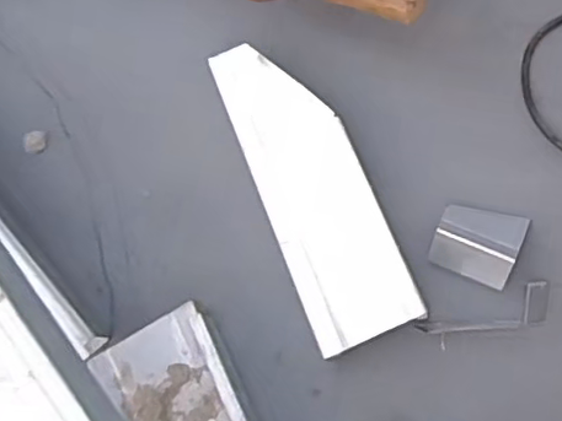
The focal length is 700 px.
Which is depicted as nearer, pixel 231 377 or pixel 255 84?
pixel 231 377

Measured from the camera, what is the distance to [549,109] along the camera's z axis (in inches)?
20.42

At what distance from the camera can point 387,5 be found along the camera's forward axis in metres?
0.473

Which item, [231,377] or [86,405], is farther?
[231,377]

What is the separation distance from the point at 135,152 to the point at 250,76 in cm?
11.5

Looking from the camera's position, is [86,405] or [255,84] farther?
[255,84]

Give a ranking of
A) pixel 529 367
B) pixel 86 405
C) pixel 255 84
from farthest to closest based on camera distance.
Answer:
pixel 255 84, pixel 529 367, pixel 86 405

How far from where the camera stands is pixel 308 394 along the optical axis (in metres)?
0.494

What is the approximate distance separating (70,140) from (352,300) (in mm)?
270

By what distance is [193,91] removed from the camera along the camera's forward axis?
602mm

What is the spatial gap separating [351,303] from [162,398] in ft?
0.441

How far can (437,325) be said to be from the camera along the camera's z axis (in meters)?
0.493

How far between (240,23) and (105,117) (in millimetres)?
133

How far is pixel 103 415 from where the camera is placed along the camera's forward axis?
1.210 ft

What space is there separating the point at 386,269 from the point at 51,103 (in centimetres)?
31.4

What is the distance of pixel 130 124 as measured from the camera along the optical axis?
0.602 m

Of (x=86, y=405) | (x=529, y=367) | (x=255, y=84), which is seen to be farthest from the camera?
(x=255, y=84)

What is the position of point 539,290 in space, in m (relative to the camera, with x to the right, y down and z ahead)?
(0.186, 0.059, 0.494)

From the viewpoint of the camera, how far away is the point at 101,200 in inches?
23.08

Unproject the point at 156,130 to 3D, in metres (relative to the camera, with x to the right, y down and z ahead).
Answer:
(-0.099, -0.067, 0.600)

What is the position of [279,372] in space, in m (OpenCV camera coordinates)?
(0.002, 0.106, 0.498)

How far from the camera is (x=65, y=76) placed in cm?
61.8

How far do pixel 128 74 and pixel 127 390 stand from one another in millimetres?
253
